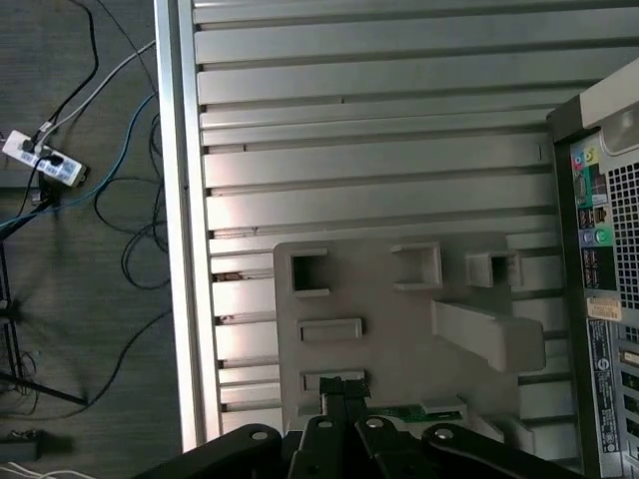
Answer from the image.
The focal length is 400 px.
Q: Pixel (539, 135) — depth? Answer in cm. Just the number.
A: 37.6
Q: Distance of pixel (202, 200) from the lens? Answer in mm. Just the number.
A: 366
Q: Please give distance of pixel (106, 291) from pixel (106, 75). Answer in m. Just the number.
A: 0.669
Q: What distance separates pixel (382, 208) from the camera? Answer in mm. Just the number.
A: 370
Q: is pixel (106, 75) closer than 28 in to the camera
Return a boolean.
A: false
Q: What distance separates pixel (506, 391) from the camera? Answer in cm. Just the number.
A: 36.1
